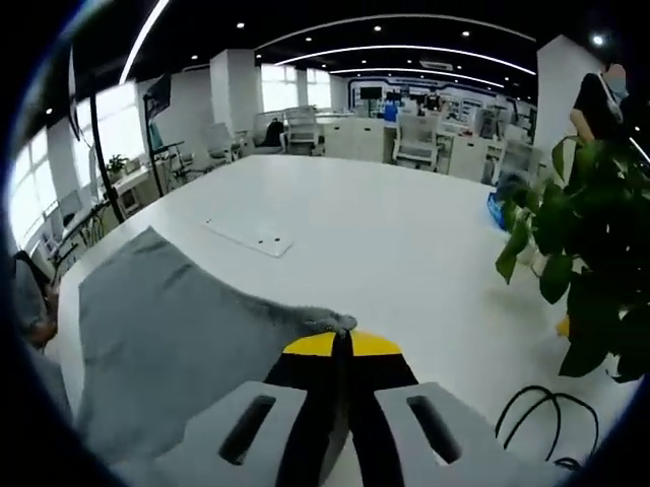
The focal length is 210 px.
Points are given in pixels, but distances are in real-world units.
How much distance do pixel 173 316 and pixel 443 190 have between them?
719mm

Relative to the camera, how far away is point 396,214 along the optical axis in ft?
1.54

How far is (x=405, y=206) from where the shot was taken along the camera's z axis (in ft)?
1.64

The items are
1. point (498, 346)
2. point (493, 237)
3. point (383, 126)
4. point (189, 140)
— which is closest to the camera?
point (498, 346)

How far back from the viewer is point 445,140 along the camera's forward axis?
2.02 m

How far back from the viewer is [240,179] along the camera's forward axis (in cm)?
73.2

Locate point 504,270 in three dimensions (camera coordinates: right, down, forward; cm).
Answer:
(24.0, 4.8, 23.6)

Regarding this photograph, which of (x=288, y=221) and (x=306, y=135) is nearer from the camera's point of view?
(x=288, y=221)

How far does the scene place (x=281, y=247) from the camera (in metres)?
0.38

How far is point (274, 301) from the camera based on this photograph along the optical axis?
27.8 cm

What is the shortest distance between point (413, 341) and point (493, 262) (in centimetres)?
23.5

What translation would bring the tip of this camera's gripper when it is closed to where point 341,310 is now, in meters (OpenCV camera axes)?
(-0.004, 0.041, 0.140)

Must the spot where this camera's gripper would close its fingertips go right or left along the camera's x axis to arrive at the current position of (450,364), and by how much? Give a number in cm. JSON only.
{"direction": "right", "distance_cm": 12.0}

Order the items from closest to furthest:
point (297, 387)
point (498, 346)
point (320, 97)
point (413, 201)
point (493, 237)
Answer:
point (297, 387) → point (498, 346) → point (493, 237) → point (413, 201) → point (320, 97)

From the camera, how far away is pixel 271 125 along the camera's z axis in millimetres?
2481

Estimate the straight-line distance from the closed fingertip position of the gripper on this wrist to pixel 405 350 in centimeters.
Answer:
13.5

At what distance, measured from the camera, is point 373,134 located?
228.2 cm

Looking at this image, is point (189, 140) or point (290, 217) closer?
point (290, 217)

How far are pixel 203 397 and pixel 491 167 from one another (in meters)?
2.63

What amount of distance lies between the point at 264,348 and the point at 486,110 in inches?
134.87

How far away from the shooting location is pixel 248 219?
1.557 ft

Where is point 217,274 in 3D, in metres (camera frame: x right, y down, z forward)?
(-0.202, 0.064, 0.325)

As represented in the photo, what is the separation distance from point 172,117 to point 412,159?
4.67 metres

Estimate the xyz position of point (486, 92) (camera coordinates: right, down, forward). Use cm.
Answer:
(454.3, -435.1, 414.2)

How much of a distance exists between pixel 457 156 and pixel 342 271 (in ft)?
7.59

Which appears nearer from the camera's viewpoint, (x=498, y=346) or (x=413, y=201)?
(x=498, y=346)

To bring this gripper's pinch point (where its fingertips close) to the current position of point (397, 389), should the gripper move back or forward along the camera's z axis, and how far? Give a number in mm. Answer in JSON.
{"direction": "back", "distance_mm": 69}
